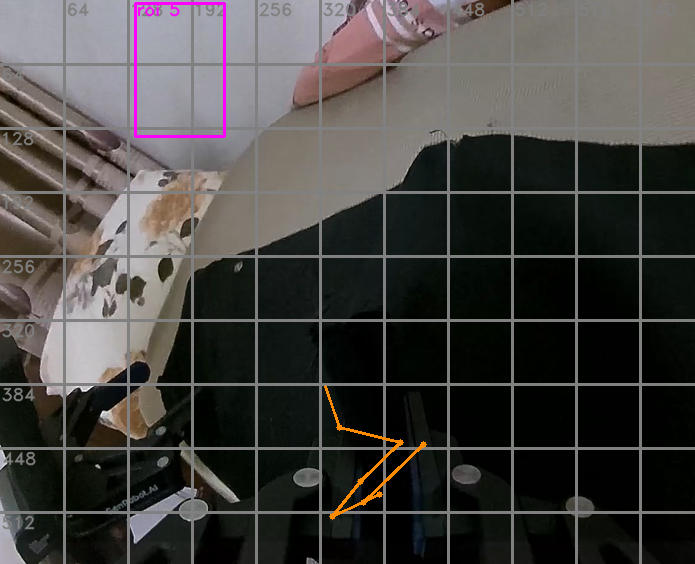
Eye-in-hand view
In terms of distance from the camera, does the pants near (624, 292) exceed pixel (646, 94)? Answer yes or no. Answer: no
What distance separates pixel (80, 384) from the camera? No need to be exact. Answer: Pixel (80, 384) is at a depth of 0.64 metres.
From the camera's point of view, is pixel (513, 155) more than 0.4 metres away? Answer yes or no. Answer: no
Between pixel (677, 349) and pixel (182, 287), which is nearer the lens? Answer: Comparing pixel (182, 287) and pixel (677, 349), the smaller distance from the camera belongs to pixel (677, 349).
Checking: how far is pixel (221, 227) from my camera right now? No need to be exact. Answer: The depth of pixel (221, 227) is 0.58 metres.
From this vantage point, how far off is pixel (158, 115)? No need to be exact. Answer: Pixel (158, 115) has a depth from the camera of 0.91 metres.
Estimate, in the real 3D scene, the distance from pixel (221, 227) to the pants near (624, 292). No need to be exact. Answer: The distance from pixel (221, 227) to the pants near (624, 292) is 0.57 metres.
